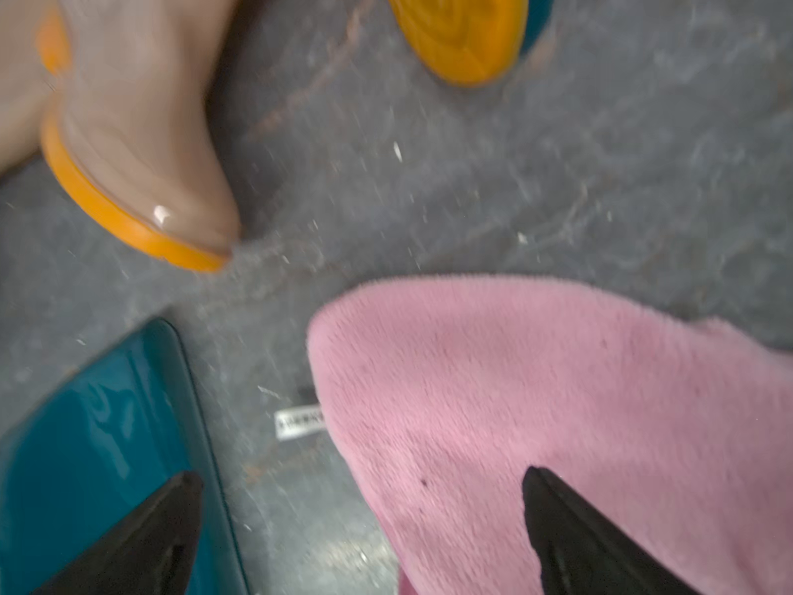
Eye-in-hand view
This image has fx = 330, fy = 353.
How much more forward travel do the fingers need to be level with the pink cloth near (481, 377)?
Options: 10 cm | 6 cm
6 cm
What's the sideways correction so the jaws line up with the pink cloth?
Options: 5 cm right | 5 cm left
5 cm right
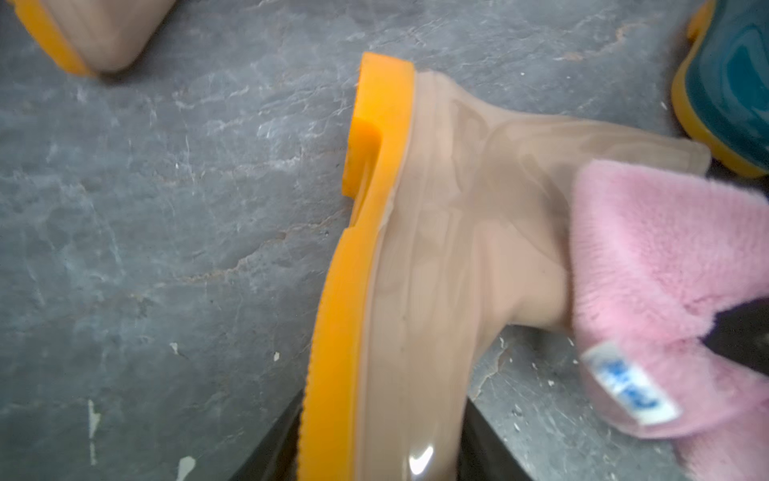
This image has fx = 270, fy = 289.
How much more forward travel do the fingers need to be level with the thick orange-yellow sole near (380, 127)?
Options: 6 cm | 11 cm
6 cm
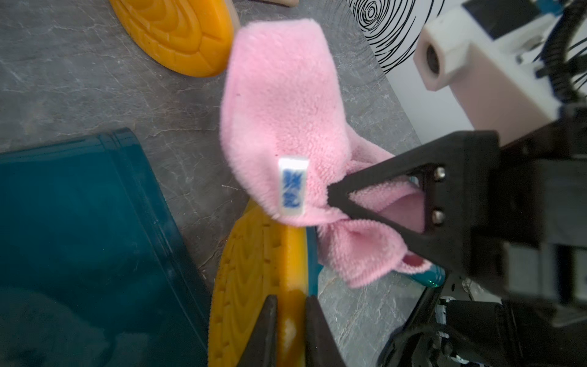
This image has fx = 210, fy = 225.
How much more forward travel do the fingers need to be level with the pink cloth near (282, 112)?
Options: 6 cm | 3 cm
6 cm
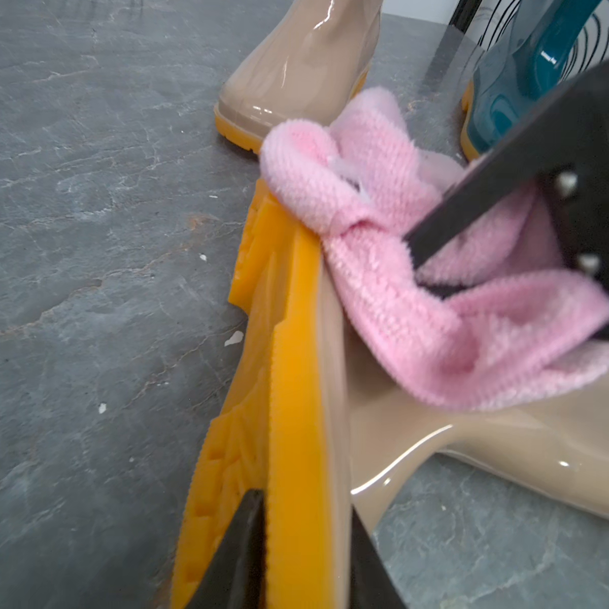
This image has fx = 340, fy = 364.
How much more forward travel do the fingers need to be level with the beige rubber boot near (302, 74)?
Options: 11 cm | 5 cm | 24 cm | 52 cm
24 cm
